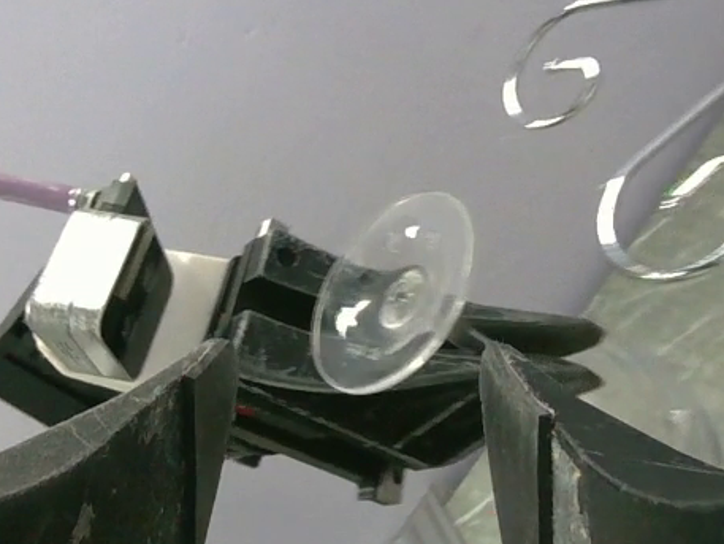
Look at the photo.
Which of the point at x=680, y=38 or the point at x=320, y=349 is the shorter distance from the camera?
The point at x=320, y=349.

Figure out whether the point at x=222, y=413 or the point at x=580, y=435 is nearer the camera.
The point at x=580, y=435.

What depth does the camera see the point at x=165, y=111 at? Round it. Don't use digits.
Fifty-five centimetres.

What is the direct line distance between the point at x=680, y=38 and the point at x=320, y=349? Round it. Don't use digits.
Fifty-eight centimetres.

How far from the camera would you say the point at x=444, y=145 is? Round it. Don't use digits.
Sixty-two centimetres.

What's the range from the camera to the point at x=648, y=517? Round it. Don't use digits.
Five centimetres.

